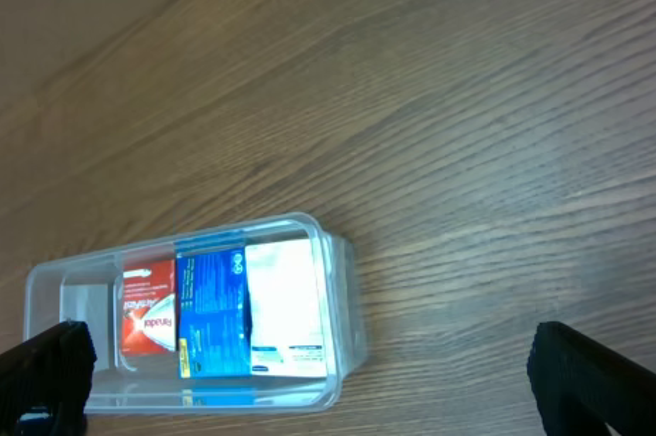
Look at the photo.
If the blue box seen at (213, 292) stays put, which way does the container seen at (74, 285) go to reach it, right or left?
A. left
B. right
B. right
Camera directions only: what left/right, up/down and forward/back move takes the red box seen at (149, 279) to the container seen at (74, 285)?
A. 0.08 m right, 0.01 m down, 0.00 m back
B. 0.08 m left, 0.01 m down, 0.00 m back
B. 0.08 m left, 0.01 m down, 0.00 m back
